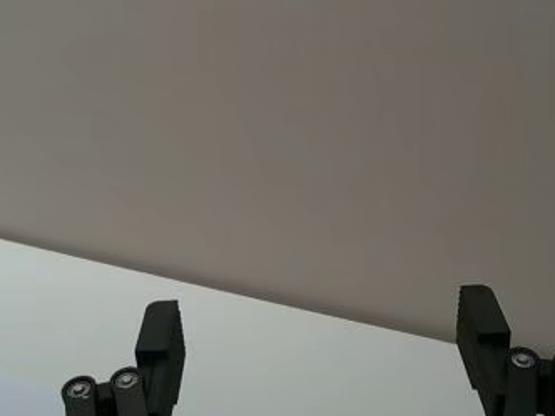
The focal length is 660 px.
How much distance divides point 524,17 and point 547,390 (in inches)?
10.48

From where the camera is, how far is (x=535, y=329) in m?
0.446

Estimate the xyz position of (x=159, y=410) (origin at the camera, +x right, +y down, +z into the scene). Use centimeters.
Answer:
(-2.4, 4.2, 14.2)

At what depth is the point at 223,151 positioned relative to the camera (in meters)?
0.471

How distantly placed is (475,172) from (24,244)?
0.383 m

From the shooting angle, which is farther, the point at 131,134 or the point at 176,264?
the point at 176,264

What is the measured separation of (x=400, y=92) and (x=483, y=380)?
10.88 inches

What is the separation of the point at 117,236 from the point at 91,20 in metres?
0.178

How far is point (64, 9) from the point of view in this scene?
464mm

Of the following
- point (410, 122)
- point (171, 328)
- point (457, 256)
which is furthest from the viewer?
point (457, 256)

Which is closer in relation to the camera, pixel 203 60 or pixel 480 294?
pixel 480 294

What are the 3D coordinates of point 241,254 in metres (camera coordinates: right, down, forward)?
(-0.027, 0.035, 0.510)

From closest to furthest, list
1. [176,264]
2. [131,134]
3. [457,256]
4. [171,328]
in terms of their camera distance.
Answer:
[171,328] → [457,256] → [131,134] → [176,264]

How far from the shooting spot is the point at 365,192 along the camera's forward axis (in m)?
0.445

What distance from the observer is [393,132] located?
1.363 feet

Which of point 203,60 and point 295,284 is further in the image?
point 295,284

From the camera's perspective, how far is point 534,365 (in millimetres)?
144

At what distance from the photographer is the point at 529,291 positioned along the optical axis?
43.4 centimetres

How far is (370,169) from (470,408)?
0.529 feet

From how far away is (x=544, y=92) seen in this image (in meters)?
0.368

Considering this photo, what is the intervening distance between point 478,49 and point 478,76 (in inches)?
0.64

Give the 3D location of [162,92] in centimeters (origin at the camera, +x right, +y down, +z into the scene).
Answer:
(-8.1, -8.3, 46.7)

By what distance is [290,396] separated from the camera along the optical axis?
0.428 meters
